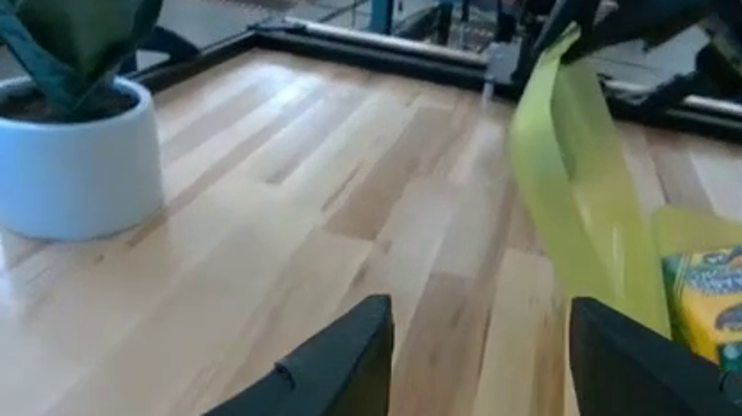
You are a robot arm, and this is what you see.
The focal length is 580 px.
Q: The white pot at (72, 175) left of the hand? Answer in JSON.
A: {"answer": true}
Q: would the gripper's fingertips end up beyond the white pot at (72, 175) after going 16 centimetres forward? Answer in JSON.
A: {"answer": false}
